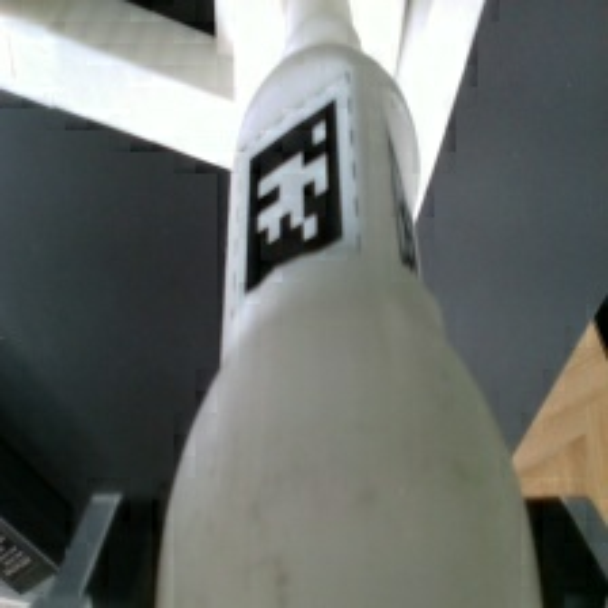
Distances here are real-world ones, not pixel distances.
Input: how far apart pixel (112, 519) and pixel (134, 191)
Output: Around 17.8 cm
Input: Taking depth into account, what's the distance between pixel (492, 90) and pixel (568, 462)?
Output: Around 186.3 cm
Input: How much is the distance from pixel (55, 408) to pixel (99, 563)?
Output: Around 27.9 cm
